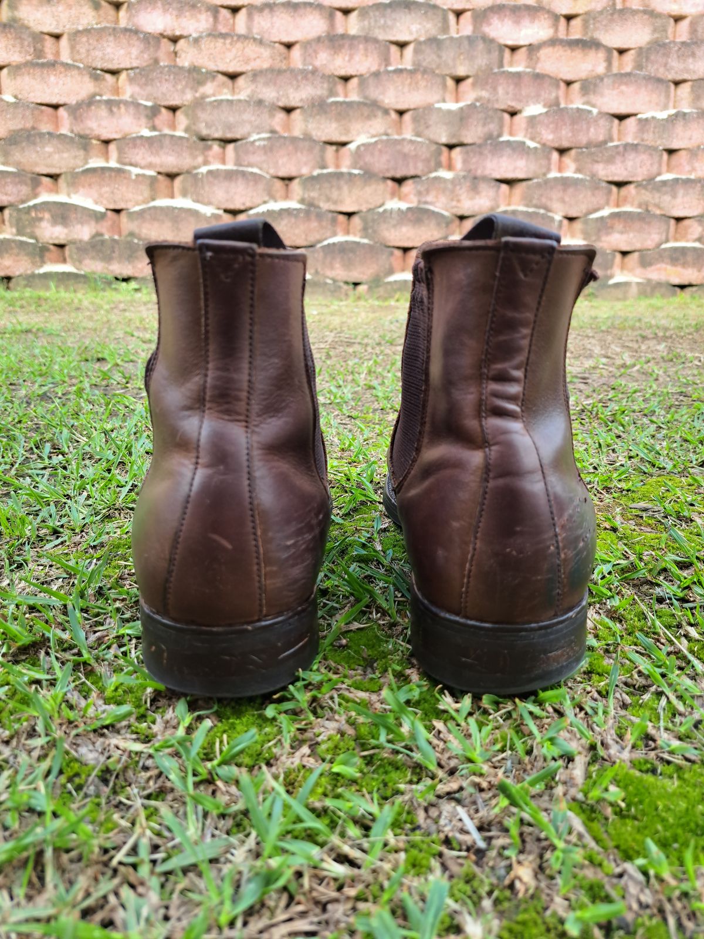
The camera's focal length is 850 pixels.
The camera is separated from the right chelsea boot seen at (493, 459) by 35.7 cm.
